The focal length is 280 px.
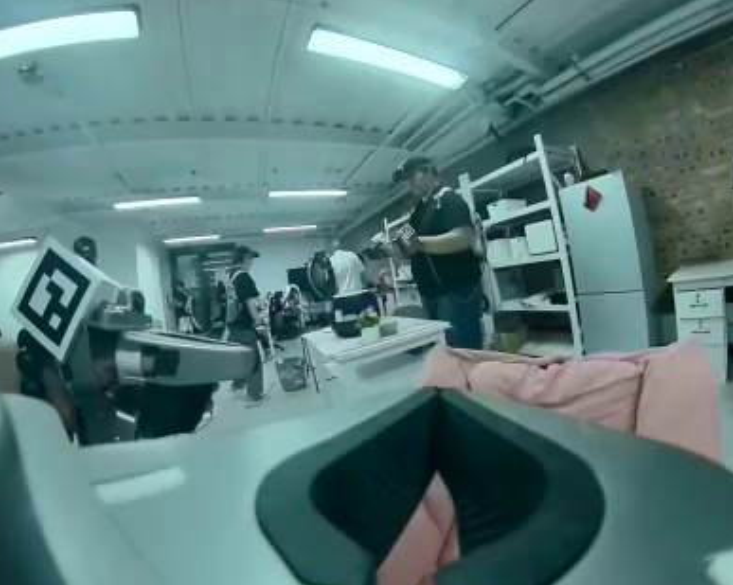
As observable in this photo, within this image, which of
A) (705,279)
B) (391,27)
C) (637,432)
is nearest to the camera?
(637,432)

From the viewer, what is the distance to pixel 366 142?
336.0cm

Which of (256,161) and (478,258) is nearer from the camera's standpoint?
(478,258)

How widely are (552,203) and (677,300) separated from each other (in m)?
1.168

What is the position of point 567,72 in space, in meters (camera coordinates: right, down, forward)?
(1.614, -1.862, 1.568)

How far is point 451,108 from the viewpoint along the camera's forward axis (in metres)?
2.532

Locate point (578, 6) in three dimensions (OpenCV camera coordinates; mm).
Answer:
(1491, -2197, 1107)

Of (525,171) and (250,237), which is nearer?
(525,171)

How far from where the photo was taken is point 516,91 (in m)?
2.085

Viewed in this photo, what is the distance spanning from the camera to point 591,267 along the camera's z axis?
5.463 feet

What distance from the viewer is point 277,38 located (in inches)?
67.05

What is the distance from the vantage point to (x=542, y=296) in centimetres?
231.4

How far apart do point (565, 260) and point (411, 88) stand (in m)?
2.269

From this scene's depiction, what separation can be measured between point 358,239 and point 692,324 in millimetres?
5180

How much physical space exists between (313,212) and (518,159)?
13.533ft

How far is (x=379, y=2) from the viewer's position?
1.384 meters

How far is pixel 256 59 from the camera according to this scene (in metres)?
1.912

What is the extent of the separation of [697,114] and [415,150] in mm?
3084

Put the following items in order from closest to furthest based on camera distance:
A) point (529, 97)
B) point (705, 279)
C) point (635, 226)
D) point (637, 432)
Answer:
point (637, 432), point (705, 279), point (635, 226), point (529, 97)

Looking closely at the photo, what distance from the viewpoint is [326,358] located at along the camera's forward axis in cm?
132.8

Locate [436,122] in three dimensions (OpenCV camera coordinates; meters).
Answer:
(0.724, -1.936, 2.813)

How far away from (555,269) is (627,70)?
1993mm

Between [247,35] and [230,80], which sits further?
[230,80]
